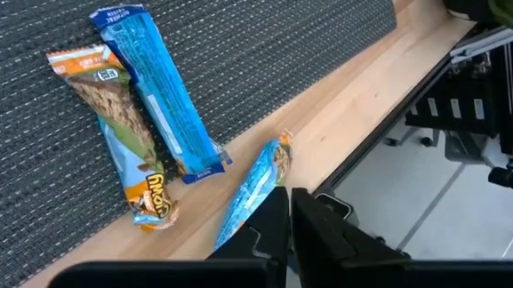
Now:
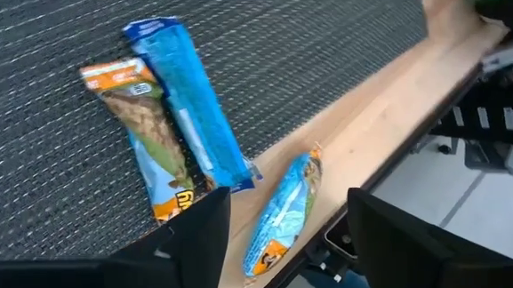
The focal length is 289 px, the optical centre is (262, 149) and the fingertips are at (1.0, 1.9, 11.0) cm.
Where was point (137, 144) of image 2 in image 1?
[106, 129]
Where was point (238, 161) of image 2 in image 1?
[207, 146]
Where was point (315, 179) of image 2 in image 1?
[284, 164]
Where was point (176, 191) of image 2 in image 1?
[146, 174]
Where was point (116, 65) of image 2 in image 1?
[83, 51]
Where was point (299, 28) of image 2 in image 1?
[268, 17]
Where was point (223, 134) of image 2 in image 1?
[191, 120]
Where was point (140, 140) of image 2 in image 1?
[108, 124]
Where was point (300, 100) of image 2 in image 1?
[269, 88]
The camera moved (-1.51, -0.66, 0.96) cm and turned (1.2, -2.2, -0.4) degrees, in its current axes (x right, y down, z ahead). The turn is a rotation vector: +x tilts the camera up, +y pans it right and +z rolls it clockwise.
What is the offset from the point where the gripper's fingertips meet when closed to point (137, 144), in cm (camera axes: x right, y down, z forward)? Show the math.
Match in image 1: (106, 129)
Lens distortion: small
With the camera's turn undone = (106, 129) rotated by (-1.2, 2.2, 0.4) degrees = (120, 134)
Shift in x = 120 - 137 = -17 px
Pixels from centre = 120 - 262 = -142 px
Depth = (focal length * move right - pixels from centre * move ahead) / shift = (289 * (-1.51) - (-142) * 0.96) / (-17) = (-436.39 - (-136.32)) / (-17) = -300.07 / (-17) = 17.7 cm
Right of the camera = (x - centre x) * depth / focal length = (137 - 262) * 17.7 / 289 = -7.7 cm
Down from the camera = (y - centre y) * depth / focal length = (144 - 149) * 17.7 / 289 = -0.3 cm
From the fingertips = (right, down, depth) - fingertips = (-7.7, -0.3, 17.7) - (1.0, 1.9, 11.0) = (-8.7, -2.2, 6.7) cm
Between the fingers? no
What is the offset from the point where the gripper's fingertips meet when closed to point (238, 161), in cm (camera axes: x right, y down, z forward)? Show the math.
Match in image 1: (207, 146)
Lens distortion: small
With the camera's turn undone = (207, 146) rotated by (-1.2, 2.2, 0.4) degrees = (218, 152)
Shift in x = 218 - 238 = -20 px
Pixels from centre = 218 - 262 = -44 px
Depth = (focal length * move right - pixels from centre * move ahead) / shift = (289 * (-1.51) - (-44) * 0.96) / (-20) = (-436.39 - (-42.24)) / (-20) = -394.15 / (-20) = 19.7 cm
Right of the camera = (x - centre x) * depth / focal length = (238 - 262) * 19.7 / 289 = -1.6 cm
Down from the camera = (y - centre y) * depth / focal length = (161 - 149) * 19.7 / 289 = 0.8 cm
From the fingertips = (right, down, depth) - fingertips = (-1.6, 0.8, 19.7) - (1.0, 1.9, 11.0) = (-2.6, -1.1, 8.7) cm
Between the fingers? no
